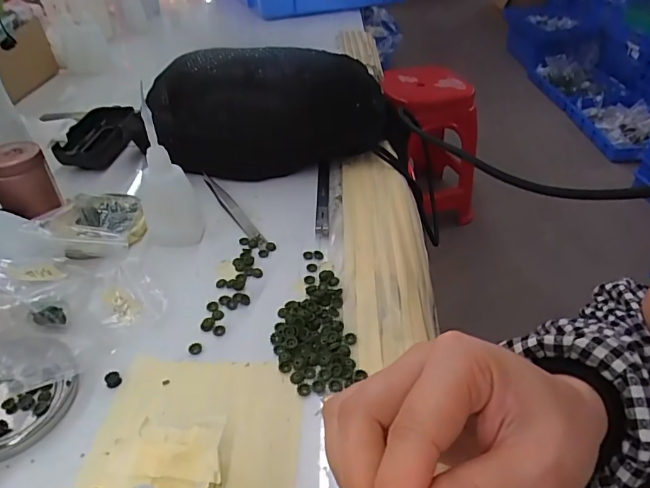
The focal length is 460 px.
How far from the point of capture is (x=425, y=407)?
16.0 cm

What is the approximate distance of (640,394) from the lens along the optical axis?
0.222 metres

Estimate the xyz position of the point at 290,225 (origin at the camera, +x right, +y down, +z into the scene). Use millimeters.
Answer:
(-29, -16, 395)

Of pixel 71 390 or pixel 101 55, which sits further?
pixel 101 55

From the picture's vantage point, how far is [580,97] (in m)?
2.413

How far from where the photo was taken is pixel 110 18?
92.1 centimetres

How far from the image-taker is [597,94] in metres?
2.417

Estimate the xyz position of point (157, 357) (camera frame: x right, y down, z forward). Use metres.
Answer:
(-0.106, 0.072, 0.287)

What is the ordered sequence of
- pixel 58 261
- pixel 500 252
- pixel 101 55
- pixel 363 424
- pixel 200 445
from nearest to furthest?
pixel 363 424
pixel 200 445
pixel 58 261
pixel 101 55
pixel 500 252

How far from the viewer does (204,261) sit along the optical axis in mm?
359

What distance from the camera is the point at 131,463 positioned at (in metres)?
0.206

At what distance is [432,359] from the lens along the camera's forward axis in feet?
0.587

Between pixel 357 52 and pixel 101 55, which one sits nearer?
pixel 101 55

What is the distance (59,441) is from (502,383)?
230 millimetres

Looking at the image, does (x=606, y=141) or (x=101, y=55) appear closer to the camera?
(x=101, y=55)

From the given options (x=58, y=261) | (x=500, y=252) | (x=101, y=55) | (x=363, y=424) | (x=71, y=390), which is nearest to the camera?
(x=363, y=424)

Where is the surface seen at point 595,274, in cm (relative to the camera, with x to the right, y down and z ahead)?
(101.3, 11.6, 171.6)

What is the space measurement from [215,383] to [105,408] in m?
0.062

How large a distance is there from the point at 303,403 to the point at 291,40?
96.9 cm

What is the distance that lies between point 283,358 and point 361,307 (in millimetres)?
66

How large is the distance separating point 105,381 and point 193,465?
10.0 centimetres

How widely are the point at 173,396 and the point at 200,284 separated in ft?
0.305

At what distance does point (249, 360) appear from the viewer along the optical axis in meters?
0.288
